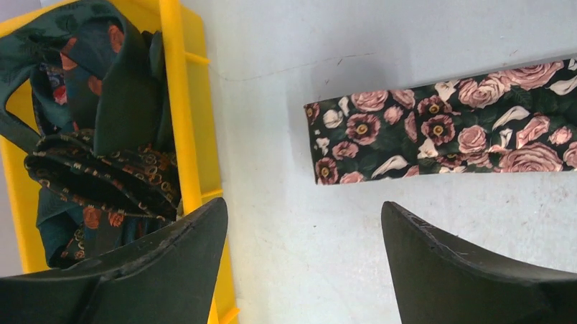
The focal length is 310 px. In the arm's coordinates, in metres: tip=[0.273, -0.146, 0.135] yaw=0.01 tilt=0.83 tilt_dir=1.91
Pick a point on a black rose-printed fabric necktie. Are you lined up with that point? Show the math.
Black rose-printed fabric necktie: at (495, 122)
Where the gripper would land if lowered straight down: (338, 186)
Gap right in the picture ≈ 0.104 m
Gap up in the picture ≈ 0.046 m
Picture right, in the arm's axes = (cos(yaw), sin(yaw)) = (cos(0.01), sin(0.01)) = (1.000, 0.010)
Picture up, in the arm's axes = (-sin(yaw), cos(yaw)) = (-0.010, 1.000)
Move = gap right × picture right + gap up × picture up = 0.104 × (1.000, 0.010) + 0.046 × (-0.010, 1.000) = (0.104, 0.047) m
New position = tip + move = (0.273, -0.146) + (0.104, 0.047) = (0.377, -0.099) m
Length of the move = √(0.104² + 0.047²) = 0.114 m
Lined up (within 0.02 m)? 0.114 ≥ 0.02, so no
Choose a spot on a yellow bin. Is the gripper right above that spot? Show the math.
Yellow bin: at (189, 103)
Where the gripper would land if lowered straight down: (338, 186)
Gap right in the picture ≈ -0.126 m
Gap up in the picture ≈ 0.064 m
Picture right, in the arm's axes = (cos(yaw), sin(yaw)) = (cos(0.01), sin(0.01)) = (1.000, 0.010)
Picture up, in the arm's axes = (-sin(yaw), cos(yaw)) = (-0.010, 1.000)
Move = gap right × picture right + gap up × picture up = -0.126 × (1.000, 0.010) + 0.064 × (-0.010, 1.000) = (-0.127, 0.063) m
New position = tip + move = (0.273, -0.146) + (-0.127, 0.063) = (0.146, -0.083) m
Length of the move = √((-0.127)² + 0.063²) = 0.142 m
Lined up (within 0.02 m)? 0.142 ≥ 0.02, so no
